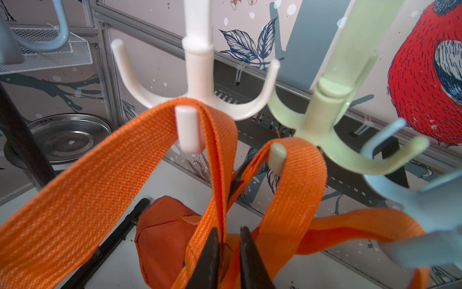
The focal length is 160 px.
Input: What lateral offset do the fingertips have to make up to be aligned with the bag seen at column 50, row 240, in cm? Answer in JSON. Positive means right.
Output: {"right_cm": -7.9}
